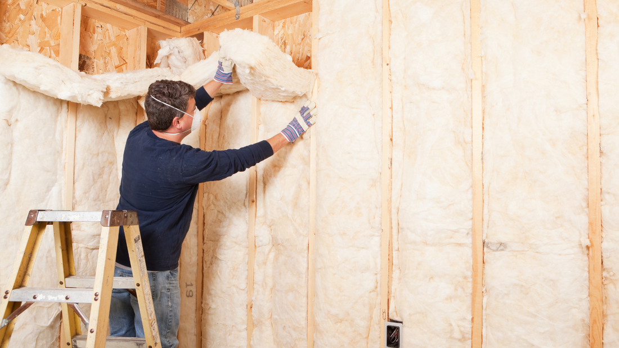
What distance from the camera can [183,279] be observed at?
2795 millimetres

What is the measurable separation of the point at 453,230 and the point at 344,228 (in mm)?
554

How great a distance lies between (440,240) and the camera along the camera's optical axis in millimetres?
1831

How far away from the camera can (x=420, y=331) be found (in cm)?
187

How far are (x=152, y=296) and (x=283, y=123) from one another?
1247 millimetres

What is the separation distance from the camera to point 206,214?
9.10ft

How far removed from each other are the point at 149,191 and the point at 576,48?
209 cm

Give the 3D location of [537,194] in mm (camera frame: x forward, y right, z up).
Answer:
(1687, 1010, -91)

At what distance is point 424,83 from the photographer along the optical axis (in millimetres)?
1902

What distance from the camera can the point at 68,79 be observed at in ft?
6.98

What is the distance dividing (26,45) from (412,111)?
2.49m

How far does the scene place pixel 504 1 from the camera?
1789mm

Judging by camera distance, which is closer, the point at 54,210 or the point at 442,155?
the point at 54,210

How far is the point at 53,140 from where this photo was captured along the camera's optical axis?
7.60 ft

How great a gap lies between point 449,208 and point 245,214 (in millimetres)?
1345

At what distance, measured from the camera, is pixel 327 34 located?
7.15ft

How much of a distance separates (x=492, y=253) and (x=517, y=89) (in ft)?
2.49

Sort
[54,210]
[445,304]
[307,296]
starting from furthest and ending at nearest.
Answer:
[307,296] → [445,304] → [54,210]

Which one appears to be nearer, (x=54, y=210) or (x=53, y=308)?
(x=54, y=210)

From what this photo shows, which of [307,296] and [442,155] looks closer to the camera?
[442,155]

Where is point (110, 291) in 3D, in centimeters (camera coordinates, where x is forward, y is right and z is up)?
(147, -77, -46)

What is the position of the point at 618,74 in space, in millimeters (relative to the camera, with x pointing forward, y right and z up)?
(1571, 1276, 413)

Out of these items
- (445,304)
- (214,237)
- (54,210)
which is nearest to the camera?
(54,210)
